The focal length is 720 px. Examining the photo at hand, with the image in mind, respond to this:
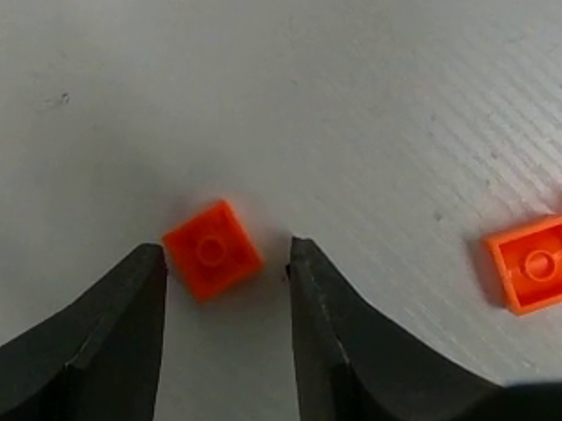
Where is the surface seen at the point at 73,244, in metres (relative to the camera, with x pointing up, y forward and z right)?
(-0.007, 0.155, -0.045)

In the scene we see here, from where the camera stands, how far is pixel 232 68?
152 millimetres

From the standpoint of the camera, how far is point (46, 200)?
0.16m

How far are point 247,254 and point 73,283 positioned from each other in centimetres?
3.9

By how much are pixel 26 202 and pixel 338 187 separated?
0.07m

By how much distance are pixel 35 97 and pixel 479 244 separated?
10.0 centimetres

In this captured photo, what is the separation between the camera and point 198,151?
0.503ft

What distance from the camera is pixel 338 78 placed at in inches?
5.95

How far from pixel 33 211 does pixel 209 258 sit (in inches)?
1.60

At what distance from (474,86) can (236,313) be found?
0.07 metres

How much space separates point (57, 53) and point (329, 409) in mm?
109

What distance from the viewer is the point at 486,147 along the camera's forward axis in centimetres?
15.0

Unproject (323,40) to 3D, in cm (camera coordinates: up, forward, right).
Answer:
(3.6, 15.1, 0.9)

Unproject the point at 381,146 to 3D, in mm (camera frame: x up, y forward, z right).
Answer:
(14, 151, 21)

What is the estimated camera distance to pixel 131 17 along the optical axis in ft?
0.50

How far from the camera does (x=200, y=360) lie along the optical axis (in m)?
0.15

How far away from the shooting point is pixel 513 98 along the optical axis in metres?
0.15

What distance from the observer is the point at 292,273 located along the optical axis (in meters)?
0.14
